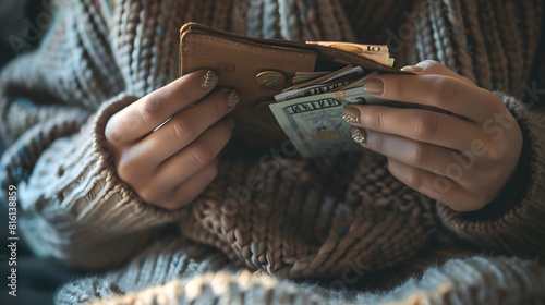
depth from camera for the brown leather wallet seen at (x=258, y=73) 45.9 centimeters
